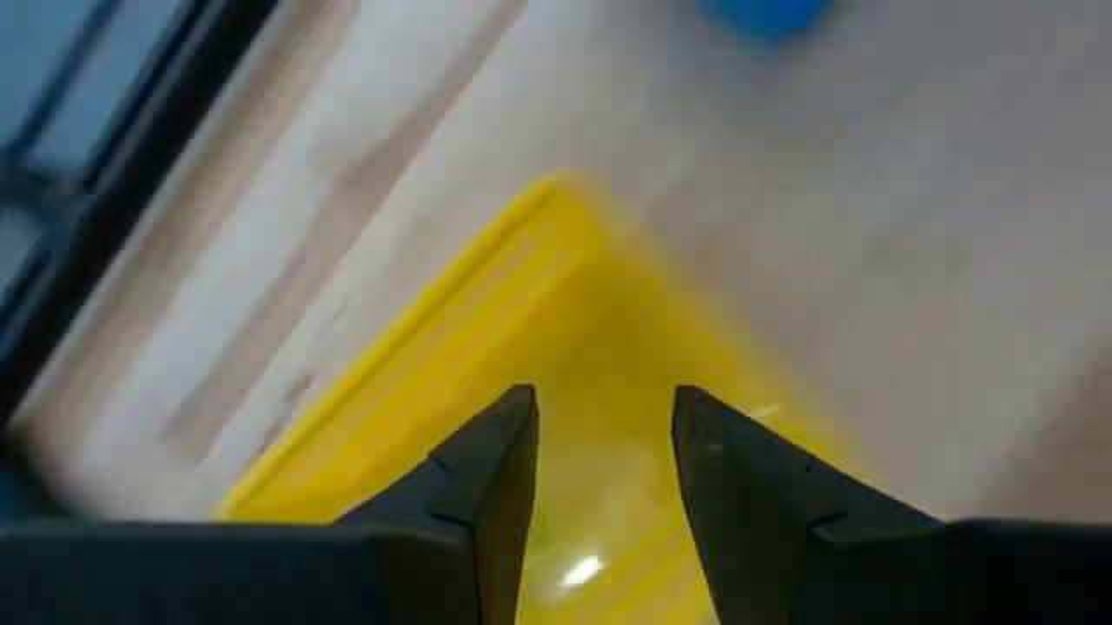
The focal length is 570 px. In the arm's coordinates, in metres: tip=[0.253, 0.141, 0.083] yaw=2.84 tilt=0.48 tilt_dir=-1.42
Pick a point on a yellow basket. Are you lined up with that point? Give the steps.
Yellow basket: pixel (558, 311)
Going straight down, the gripper lands at: (649, 392)
Gap right in the picture ≈ -0.032 m
Gap up in the picture ≈ 0.029 m
Picture right, in the arm's axes = (cos(yaw), sin(yaw)) = (cos(2.84), sin(2.84)) = (-0.955, 0.297)
Picture up, in the arm's axes = (-sin(yaw), cos(yaw)) = (-0.297, -0.955)
Move = gap right × picture right + gap up × picture up = -0.032 × (-0.955, 0.297) + 0.029 × (-0.297, -0.955) = (0.022, -0.037) m
New position = tip + move = (0.253, 0.141) + (0.022, -0.037) = (0.275, 0.104) m
Length of the move = √(0.022² + (-0.037)²) = 0.043 m
Lined up (within 0.02 m)? 0.043 ≥ 0.02, so no
